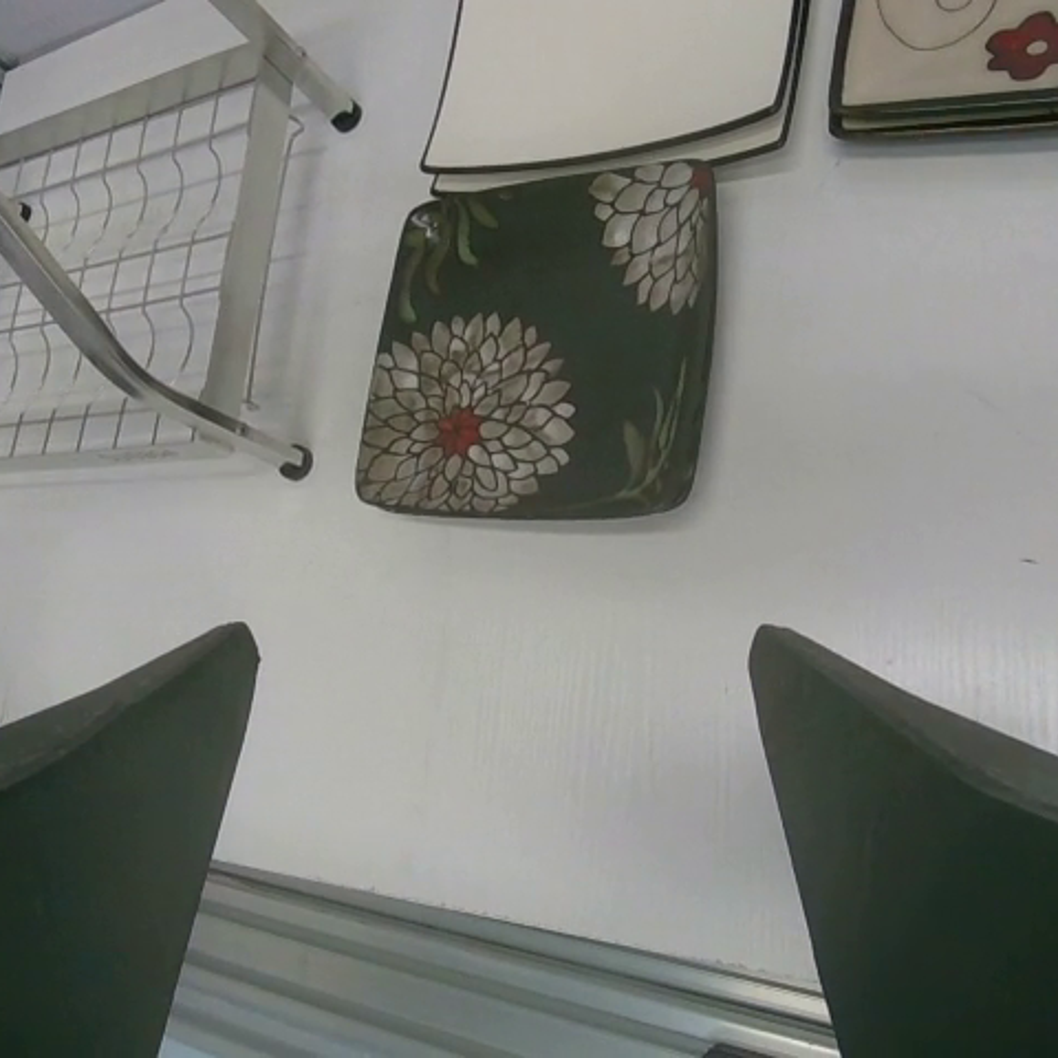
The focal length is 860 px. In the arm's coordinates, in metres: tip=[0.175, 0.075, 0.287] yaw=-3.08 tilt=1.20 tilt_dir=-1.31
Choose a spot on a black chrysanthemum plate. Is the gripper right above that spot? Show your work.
Black chrysanthemum plate: pixel (541, 369)
Spot straight below the gripper: (779, 722)
Error right in the image ≈ -0.108 m
Error up in the image ≈ 0.191 m
Image right, in the arm's axes = (cos(yaw), sin(yaw)) = (cos(-3.08), sin(-3.08)) = (-0.998, -0.062)
Image up, in the arm's axes = (-sin(yaw), cos(yaw)) = (0.062, -0.998)
Move = error right · image right + error up · image up = -0.108 · (-0.998, -0.062) + 0.191 · (0.062, -0.998) = (0.120, -0.184) m
Goal = tip + move = (0.175, 0.075) + (0.120, -0.184) = (0.295, -0.109) m
Distance to move = √(0.120² + (-0.184)²) = 0.220 m
Lined up (within 0.02 m)? 0.220 ≥ 0.02, so no
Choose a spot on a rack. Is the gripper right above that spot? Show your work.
Rack: pixel (87, 318)
Spot straight below the gripper: (779, 722)
Error right in the image ≈ -0.284 m
Error up in the image ≈ 0.192 m
Image right, in the arm's axes = (cos(yaw), sin(yaw)) = (cos(-3.08), sin(-3.08)) = (-0.998, -0.062)
Image up, in the arm's axes = (-sin(yaw), cos(yaw)) = (0.062, -0.998)
Move = error right · image right + error up · image up = -0.284 · (-0.998, -0.062) + 0.192 · (0.062, -0.998) = (0.295, -0.174) m
Goal = tip + move = (0.175, 0.075) + (0.295, -0.174) = (0.470, -0.099) m
Distance to move = √(0.295² + (-0.174)²) = 0.342 m
Lined up (within 0.02 m)? 0.342 ≥ 0.02, so no
